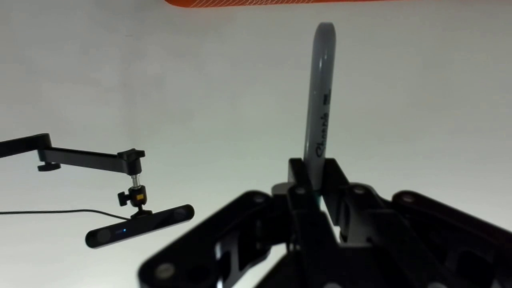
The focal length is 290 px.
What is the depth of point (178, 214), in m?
0.527
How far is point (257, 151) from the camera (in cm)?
107.8
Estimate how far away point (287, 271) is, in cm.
8.6
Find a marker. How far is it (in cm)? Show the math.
Pixel: (321, 88)
Edges: (308, 104), (329, 106)
Size in pixels = √((329 − 308)² + (106 − 104)²) = 21 px
Physical size ≈ 1.1 cm
Distance = focal length × physical size ÷ size in pixels = 290 × 1.1 ÷ 21 = 15.2 cm
